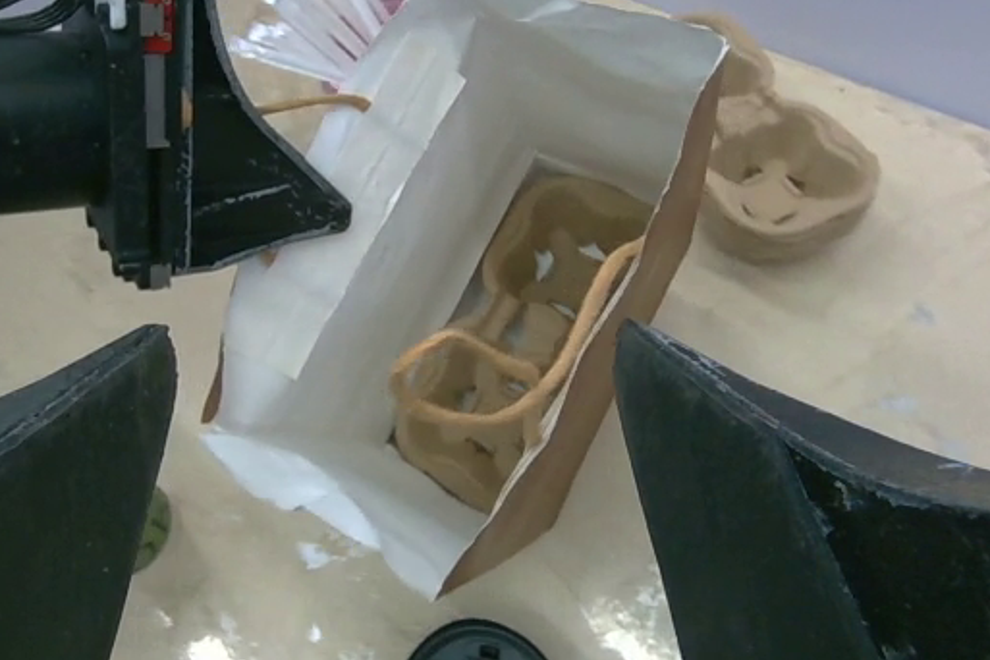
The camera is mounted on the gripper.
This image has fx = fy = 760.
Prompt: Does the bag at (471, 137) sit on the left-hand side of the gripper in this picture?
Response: no

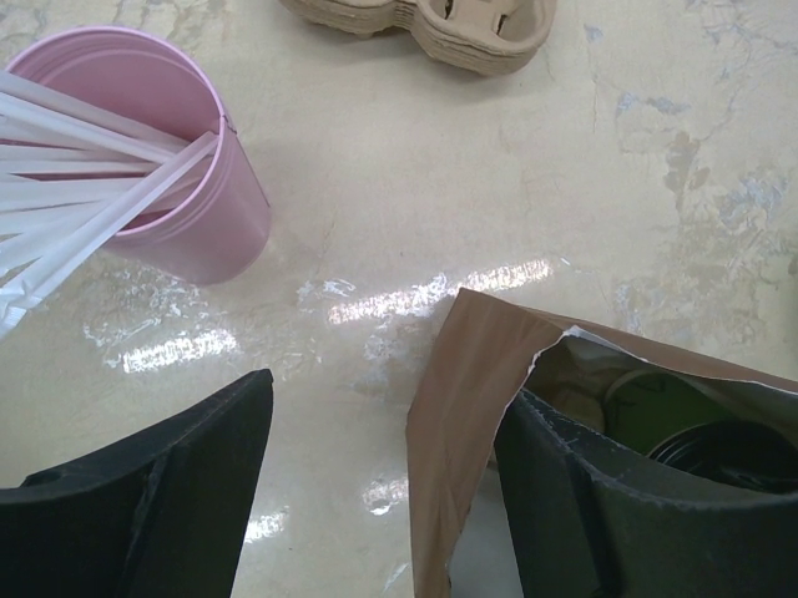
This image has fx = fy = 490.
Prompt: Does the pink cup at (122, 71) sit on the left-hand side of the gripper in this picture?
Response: yes

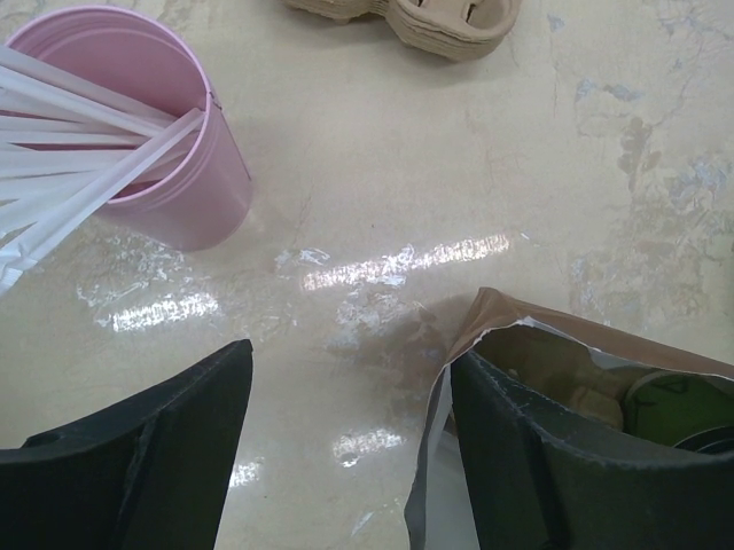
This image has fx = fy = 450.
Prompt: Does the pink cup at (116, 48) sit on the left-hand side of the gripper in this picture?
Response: yes

